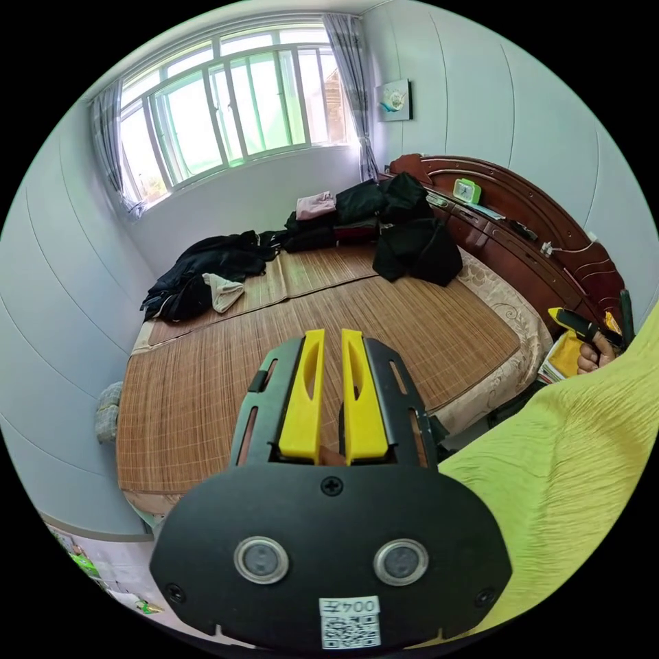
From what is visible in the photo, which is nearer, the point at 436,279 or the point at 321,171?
the point at 436,279

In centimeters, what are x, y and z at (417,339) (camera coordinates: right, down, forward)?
(32.8, 1.4, 70.2)

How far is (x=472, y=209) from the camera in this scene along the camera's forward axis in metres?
0.80

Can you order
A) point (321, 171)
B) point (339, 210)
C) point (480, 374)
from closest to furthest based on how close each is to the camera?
point (480, 374) < point (339, 210) < point (321, 171)

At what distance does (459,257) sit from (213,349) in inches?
50.84

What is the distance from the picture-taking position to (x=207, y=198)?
4.631ft

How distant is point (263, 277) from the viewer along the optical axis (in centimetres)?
103.1

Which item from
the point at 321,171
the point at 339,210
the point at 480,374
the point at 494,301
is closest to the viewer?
the point at 480,374

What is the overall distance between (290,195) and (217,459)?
2226 mm

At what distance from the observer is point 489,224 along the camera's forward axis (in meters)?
0.73

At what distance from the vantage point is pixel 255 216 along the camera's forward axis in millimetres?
1726

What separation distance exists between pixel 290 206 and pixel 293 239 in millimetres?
1010

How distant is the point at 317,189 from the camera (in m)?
1.72

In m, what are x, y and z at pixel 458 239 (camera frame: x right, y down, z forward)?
(0.782, -0.596, 0.958)

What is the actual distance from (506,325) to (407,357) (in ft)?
1.83

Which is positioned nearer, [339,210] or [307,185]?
[339,210]

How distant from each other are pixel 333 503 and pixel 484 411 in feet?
2.60

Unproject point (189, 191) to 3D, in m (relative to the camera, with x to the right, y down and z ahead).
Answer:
(-1.431, -1.440, 1.275)

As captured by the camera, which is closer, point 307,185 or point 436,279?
point 436,279

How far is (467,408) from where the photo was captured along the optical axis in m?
0.53

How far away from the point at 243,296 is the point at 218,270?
296 mm

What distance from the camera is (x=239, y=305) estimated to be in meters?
0.91

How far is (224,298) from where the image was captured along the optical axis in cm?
89.9
